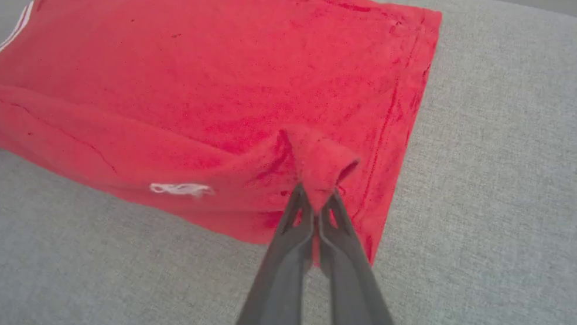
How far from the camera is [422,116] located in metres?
0.20

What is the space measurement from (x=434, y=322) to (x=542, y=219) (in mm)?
91

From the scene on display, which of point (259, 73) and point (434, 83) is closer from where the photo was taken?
point (434, 83)

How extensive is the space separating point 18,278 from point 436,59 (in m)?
0.35

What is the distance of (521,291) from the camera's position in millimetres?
149

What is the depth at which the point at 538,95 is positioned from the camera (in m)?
0.20

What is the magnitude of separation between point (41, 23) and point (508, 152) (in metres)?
0.47

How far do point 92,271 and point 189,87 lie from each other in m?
0.15

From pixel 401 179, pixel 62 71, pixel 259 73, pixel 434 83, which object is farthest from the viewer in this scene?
pixel 62 71

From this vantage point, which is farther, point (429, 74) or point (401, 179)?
point (429, 74)

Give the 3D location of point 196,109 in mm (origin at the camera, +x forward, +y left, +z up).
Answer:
(233, 73, 42)

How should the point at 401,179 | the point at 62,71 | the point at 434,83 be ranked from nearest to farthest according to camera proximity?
the point at 401,179
the point at 434,83
the point at 62,71

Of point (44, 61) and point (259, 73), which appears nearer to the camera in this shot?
point (259, 73)

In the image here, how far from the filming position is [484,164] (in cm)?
18.1

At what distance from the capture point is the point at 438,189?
7.02 inches

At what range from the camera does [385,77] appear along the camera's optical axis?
21.9 centimetres

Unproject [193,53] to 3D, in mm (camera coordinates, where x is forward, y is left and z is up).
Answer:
(264, 85, 99)

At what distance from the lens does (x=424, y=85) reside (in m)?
0.21

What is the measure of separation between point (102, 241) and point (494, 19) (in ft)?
1.20

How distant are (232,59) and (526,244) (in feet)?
0.83

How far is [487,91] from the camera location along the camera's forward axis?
0.21 m

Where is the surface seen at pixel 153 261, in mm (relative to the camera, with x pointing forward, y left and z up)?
(190, 87, -64)

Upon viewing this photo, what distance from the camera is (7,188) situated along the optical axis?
236 mm
